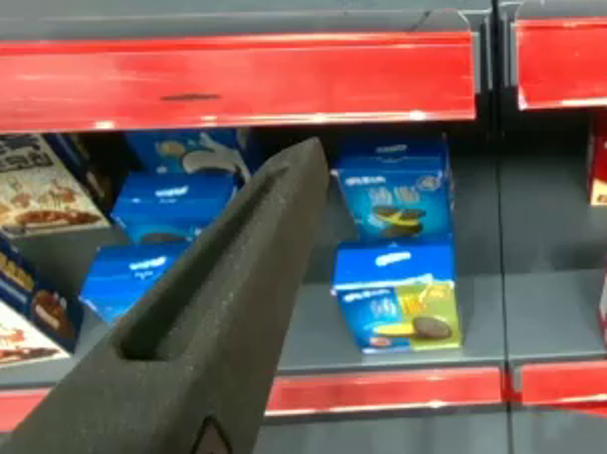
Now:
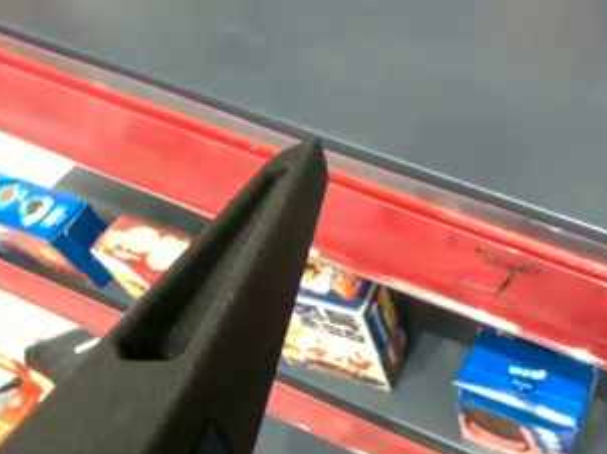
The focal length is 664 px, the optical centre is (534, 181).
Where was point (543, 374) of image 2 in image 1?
[165, 261]
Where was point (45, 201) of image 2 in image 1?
out of view
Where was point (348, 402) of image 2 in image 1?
[28, 382]
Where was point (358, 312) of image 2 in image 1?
out of view
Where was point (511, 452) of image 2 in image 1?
hidden
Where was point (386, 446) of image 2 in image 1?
hidden
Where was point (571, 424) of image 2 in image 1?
hidden
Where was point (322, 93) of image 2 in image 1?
out of view
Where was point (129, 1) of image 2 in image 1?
out of view
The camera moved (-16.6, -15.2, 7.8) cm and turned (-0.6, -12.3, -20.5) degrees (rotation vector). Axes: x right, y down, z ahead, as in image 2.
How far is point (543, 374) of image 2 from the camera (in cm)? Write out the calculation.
Match in image 1: (165, 261)
Lens distortion: small
Corrected for the turn = (165, 261) rotated by (0.6, 12.3, 20.5) degrees = (329, 149)
Shift in y = 149 − 374 = -225 px
Pixels from centre = 149 − 181 = -32 px
Depth = (focal length × move down − pixels from centre × move ahead) ÷ shift = (664 × (-15.2) − (-32) × 7.8) ÷ (-225) = (-10092.8 − (-249.6)) ÷ (-225) = -9843.2 ÷ (-225) = 43.7 cm
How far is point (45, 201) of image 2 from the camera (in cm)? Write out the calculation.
Match in image 1: out of view, so can't triangulate
Depth ≈ 57.9 cm
